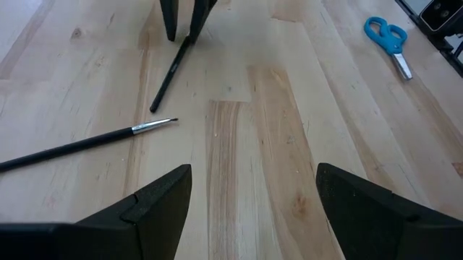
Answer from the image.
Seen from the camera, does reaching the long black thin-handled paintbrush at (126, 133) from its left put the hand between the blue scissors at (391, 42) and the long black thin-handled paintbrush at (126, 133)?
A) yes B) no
B) no
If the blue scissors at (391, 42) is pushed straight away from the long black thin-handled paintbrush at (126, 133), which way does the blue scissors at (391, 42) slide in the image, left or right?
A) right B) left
A) right
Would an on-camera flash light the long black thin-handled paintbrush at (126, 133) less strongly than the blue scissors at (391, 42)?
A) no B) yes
A) no
